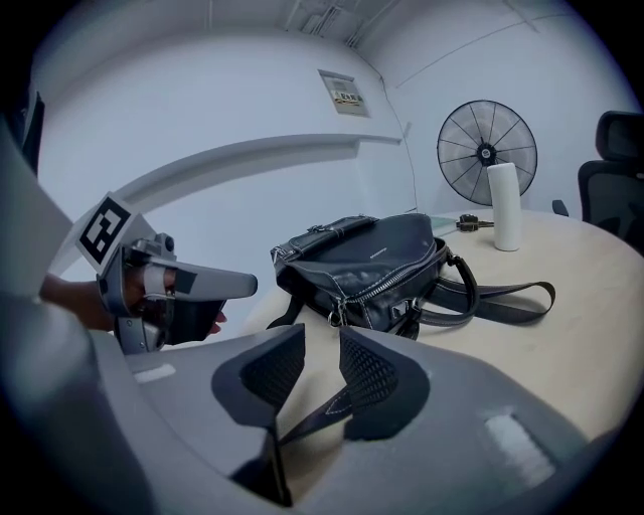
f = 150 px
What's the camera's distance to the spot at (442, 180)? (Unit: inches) approx. 43.7 in
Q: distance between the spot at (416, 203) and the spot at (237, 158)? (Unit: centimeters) approx. 163.6 cm
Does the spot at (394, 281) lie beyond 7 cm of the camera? yes
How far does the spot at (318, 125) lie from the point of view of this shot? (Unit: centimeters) approx. 86.9 cm
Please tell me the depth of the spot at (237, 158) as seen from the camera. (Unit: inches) approx. 31.1 in
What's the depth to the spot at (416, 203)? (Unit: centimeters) approx. 141.2 cm
